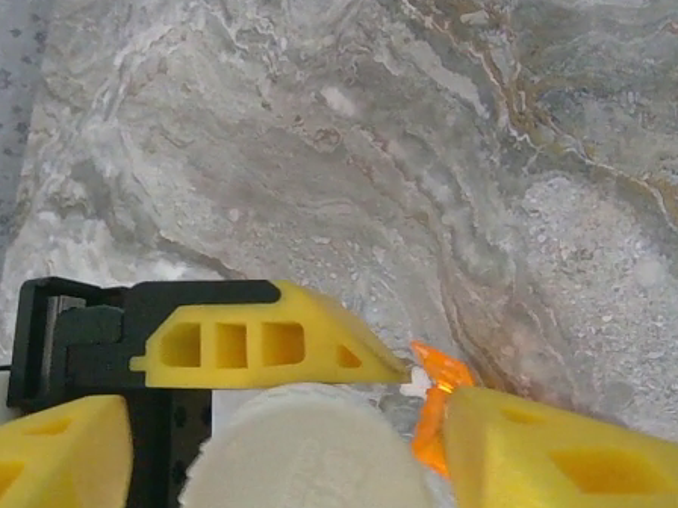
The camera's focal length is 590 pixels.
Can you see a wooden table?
No
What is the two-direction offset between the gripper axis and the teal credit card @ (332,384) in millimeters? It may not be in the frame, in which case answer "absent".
absent
Do you have the cap in sight?
Yes
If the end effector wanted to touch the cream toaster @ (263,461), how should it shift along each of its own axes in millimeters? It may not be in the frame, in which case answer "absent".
absent
